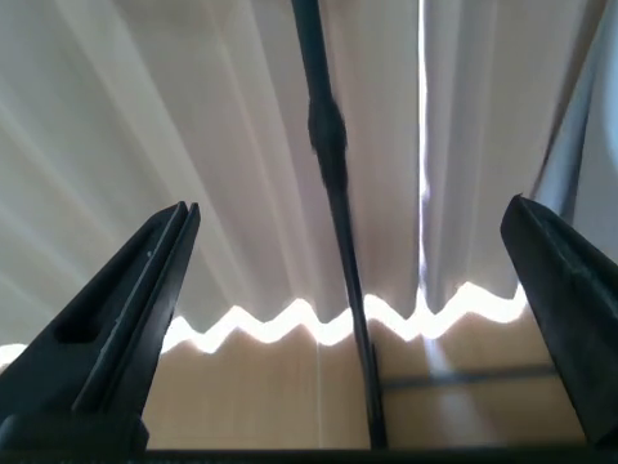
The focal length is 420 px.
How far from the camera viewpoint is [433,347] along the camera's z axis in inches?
43.28

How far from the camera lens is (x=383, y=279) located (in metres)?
1.030

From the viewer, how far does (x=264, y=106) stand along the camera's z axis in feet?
2.297

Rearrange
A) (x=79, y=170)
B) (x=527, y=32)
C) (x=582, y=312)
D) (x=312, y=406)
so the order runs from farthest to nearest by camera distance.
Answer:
(x=312, y=406) → (x=79, y=170) → (x=527, y=32) → (x=582, y=312)

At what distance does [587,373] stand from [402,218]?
74.5 cm

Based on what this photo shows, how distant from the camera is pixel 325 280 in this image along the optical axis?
105.5 cm

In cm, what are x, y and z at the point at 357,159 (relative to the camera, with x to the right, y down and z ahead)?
(8.8, -13.4, 76.5)

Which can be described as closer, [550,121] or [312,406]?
[550,121]

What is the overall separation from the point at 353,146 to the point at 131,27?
0.392 meters

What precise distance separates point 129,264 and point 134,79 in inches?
24.45

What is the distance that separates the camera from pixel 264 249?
999 mm

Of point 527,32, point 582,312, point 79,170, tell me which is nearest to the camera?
point 582,312

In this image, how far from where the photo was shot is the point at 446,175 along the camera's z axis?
0.783 meters

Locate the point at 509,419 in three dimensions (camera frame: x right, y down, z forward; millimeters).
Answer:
(465, 436, 954)

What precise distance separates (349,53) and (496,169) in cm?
35.7

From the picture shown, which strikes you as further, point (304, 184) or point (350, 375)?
point (350, 375)

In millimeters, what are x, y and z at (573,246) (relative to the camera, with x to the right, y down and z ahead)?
(108, 6, 167)

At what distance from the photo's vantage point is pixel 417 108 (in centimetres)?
68.7

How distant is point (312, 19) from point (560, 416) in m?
1.019

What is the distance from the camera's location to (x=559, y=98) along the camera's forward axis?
668mm

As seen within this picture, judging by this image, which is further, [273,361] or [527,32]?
[273,361]

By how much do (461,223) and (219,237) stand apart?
537 mm

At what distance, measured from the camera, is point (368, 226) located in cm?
88.8
